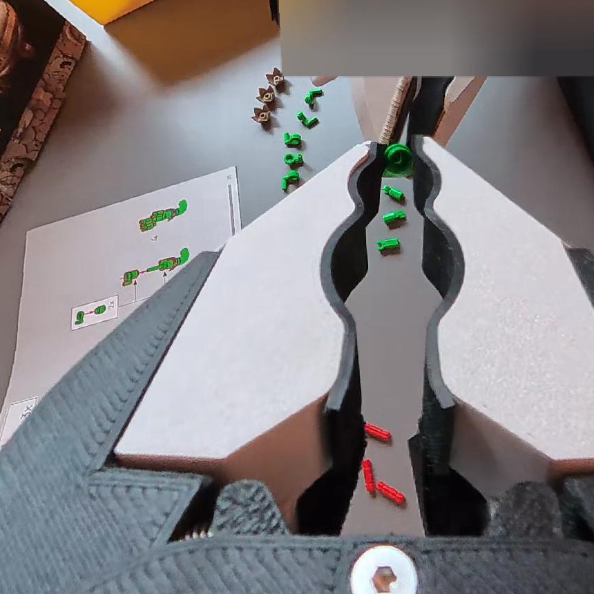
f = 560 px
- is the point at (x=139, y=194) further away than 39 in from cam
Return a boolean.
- False
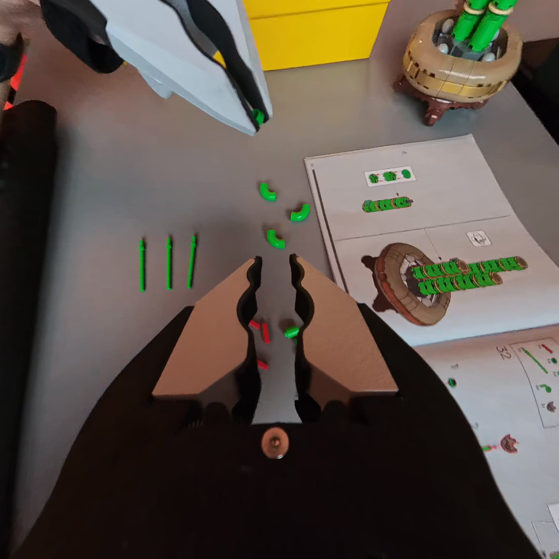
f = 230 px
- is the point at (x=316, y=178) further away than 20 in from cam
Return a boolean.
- False
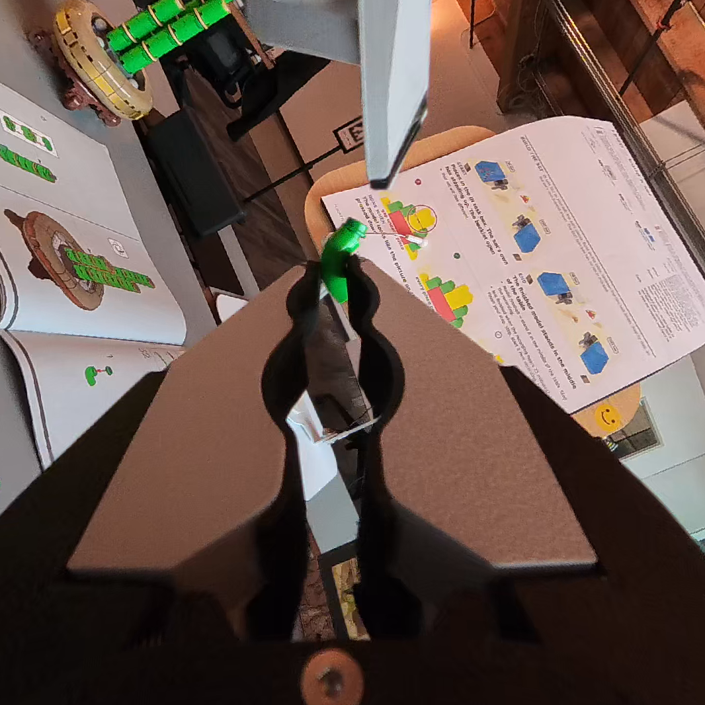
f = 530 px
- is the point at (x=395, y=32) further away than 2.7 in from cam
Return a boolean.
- True
